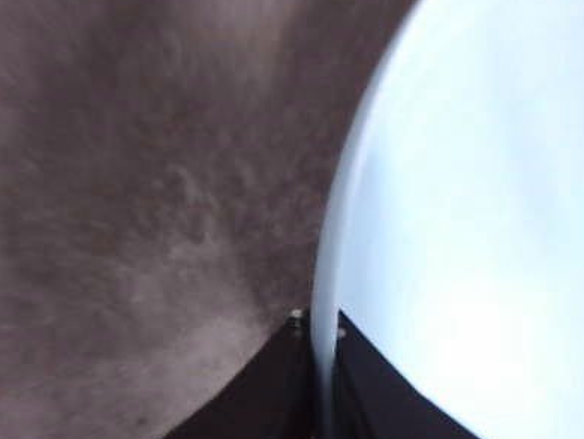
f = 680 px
Give me the depth of the point at (89, 321).
=> 15.8 centimeters, roughly.
Could you check if the point at (17, 285) is closer to the camera than 10 centimeters?
=> No.
quick q: the point at (72, 102) under 8 centimeters from the cam?
=> No.
I'd like the distance from the camera to the point at (295, 114).
=> Close to 16.6 centimeters.
Which one is less deep in the scene, the point at (279, 417) or the point at (199, 333)?
=> The point at (279, 417) is closer.
Distance of the point at (220, 414) from the lens?
=> I'd say 9.2 centimeters.
